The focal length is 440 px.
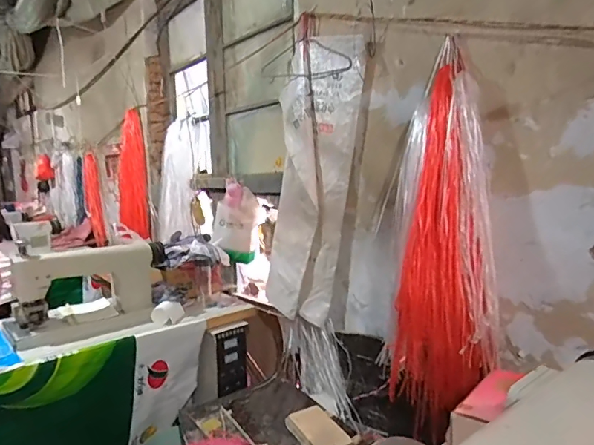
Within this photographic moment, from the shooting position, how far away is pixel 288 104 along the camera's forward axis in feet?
5.11

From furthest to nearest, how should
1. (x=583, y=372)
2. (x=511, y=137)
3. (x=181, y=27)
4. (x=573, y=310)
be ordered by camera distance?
(x=181, y=27) → (x=511, y=137) → (x=573, y=310) → (x=583, y=372)

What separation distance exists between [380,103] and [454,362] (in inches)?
30.52

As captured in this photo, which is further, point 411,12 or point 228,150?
point 228,150

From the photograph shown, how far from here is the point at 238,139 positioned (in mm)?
2002

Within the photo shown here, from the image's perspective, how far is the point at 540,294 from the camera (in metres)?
1.00

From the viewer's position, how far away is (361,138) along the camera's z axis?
4.589ft

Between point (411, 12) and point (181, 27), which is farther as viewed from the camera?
point (181, 27)

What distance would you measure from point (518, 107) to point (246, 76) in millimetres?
1229

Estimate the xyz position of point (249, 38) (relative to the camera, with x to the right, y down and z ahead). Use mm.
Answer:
(-209, -804, 1898)

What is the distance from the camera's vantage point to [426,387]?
1.10m

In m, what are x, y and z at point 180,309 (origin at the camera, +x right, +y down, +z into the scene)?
(-0.429, 0.322, 1.611)

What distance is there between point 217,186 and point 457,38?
4.216 ft

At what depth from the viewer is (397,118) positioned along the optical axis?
1.31 metres

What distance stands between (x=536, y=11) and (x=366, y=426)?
1.26m

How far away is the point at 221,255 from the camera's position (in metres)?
1.84

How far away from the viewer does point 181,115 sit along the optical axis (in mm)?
2536

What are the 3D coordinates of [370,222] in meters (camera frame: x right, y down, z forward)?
(0.242, -0.001, 1.429)

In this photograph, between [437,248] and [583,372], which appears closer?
[583,372]

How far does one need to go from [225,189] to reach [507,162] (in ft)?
4.23

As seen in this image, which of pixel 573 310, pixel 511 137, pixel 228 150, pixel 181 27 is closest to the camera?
pixel 573 310

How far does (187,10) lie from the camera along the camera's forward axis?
2293 millimetres

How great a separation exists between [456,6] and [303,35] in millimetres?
514
